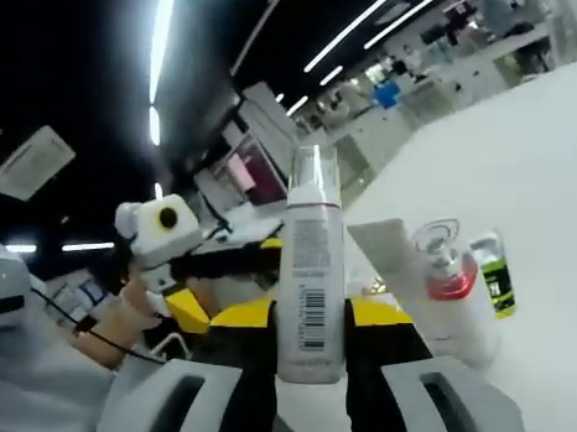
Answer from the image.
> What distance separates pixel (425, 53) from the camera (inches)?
About 151.1 inches.
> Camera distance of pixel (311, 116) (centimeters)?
About 488.8 centimeters.
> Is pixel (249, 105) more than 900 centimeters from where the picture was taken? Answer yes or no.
No.
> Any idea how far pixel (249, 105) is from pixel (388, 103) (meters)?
About 2.799 meters.
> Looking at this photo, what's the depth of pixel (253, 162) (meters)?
About 0.798 meters.
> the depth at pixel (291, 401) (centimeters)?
About 30.8 centimeters.
